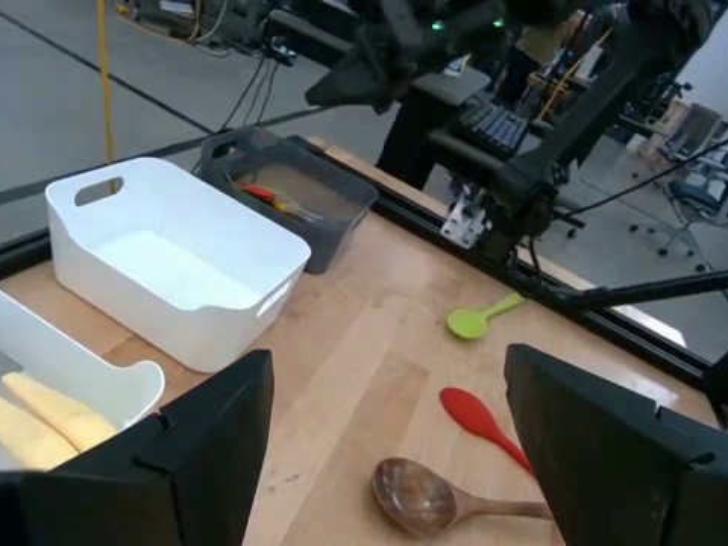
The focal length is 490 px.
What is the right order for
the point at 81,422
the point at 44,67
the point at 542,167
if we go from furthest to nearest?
the point at 44,67 → the point at 542,167 → the point at 81,422

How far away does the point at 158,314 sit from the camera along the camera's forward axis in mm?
369

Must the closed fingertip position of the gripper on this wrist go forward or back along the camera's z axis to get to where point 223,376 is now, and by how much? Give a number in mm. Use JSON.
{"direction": "back", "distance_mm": 22}

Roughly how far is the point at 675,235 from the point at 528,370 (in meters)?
4.796

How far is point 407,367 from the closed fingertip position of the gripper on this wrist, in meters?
0.396

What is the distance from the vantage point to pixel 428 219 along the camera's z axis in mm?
790

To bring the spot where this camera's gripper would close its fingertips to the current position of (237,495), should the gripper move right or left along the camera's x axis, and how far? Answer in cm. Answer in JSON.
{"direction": "left", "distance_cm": 2.6}

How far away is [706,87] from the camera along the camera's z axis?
4.955 meters

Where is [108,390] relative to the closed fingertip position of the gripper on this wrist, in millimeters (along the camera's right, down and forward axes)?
(-162, 52, 183)

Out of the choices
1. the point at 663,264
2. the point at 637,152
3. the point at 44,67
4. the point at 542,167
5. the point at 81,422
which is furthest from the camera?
the point at 637,152

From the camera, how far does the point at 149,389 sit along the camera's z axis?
273mm

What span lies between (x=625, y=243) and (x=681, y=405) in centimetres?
361.8

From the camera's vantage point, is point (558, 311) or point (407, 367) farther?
point (558, 311)

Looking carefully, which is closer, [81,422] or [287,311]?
[81,422]

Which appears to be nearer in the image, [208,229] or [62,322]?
[62,322]

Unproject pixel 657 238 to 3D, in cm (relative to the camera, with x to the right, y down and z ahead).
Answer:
(250.2, -29.1, 430.5)

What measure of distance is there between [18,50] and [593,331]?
11.730 ft

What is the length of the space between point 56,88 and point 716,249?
4703 mm

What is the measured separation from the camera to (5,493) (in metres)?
0.034

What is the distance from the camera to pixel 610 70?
2.093ft

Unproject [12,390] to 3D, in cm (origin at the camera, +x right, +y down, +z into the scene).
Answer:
(-19.3, 6.4, 25.7)

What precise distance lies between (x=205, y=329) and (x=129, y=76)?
135.48 inches

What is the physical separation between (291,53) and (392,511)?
3.463 feet

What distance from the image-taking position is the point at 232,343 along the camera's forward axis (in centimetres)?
38.2

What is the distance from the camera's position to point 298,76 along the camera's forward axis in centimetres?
394.2

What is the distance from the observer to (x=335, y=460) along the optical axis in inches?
14.80

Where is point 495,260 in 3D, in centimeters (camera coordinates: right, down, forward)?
(19.3, -1.9, 74.0)
